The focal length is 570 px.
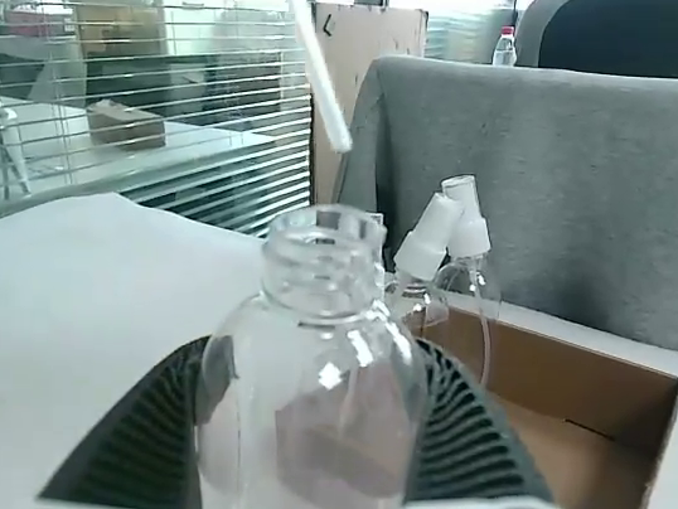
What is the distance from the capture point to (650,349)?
42.8 centimetres

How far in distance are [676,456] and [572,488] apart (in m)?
0.072

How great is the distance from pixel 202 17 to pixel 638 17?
63.1cm

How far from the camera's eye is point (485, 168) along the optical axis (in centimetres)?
48.2

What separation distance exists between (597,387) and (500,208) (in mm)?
193

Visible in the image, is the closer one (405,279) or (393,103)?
(405,279)

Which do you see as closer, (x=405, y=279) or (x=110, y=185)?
(x=405, y=279)

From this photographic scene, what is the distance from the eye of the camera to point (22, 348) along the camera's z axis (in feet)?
1.336

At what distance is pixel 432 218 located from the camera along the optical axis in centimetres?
27.7

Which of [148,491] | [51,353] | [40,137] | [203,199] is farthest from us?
[203,199]

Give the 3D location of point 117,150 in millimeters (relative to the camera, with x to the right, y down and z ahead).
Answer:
(-332, -156, 852)

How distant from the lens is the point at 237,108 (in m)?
1.033

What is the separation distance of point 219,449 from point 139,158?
2.790 ft

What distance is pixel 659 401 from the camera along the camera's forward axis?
31.1 cm

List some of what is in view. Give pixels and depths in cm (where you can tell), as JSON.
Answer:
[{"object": "clear bottle", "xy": [321, 266]}, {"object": "cardboard box", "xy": [567, 379], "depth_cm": 33.8}]

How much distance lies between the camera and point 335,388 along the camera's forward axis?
0.342ft

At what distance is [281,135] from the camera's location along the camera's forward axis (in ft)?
3.731

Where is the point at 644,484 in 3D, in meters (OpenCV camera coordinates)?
(0.161, 0.122, 0.303)
